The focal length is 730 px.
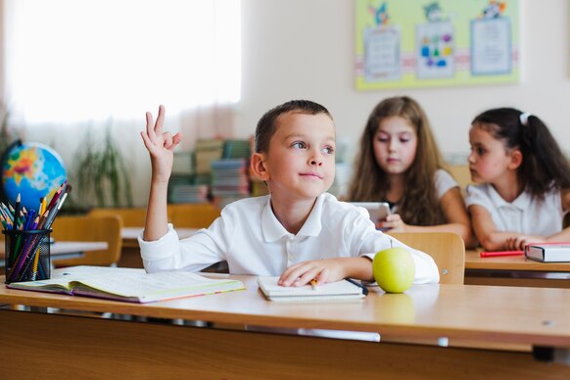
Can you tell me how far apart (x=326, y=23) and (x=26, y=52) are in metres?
2.33

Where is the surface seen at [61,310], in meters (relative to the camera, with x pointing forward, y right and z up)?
(1.93, -0.59, -0.32)

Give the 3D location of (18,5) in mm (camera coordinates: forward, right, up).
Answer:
(5305, -1943, 1344)

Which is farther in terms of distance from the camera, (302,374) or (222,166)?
(222,166)

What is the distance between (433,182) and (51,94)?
129 inches

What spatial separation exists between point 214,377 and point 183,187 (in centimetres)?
322

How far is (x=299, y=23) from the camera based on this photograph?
175 inches

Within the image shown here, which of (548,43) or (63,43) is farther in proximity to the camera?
(63,43)

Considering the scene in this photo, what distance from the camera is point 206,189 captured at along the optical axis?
4382 mm

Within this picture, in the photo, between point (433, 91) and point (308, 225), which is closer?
point (308, 225)

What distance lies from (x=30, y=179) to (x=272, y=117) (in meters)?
2.36

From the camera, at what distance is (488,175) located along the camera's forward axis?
2774 mm

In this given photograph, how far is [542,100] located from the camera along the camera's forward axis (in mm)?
3811

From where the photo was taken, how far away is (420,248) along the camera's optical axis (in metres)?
1.77

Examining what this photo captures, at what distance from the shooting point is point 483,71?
3.91 metres

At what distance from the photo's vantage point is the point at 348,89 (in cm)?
429

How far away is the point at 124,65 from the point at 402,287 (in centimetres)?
407

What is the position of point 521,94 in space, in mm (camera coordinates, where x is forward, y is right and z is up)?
(3864, 1260, 509)

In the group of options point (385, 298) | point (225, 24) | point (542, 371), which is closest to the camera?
point (542, 371)

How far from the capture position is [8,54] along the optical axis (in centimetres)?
532

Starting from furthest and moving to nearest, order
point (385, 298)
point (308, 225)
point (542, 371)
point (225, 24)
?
point (225, 24) → point (308, 225) → point (385, 298) → point (542, 371)

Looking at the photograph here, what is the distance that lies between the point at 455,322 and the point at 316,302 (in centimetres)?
25

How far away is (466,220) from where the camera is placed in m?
2.79
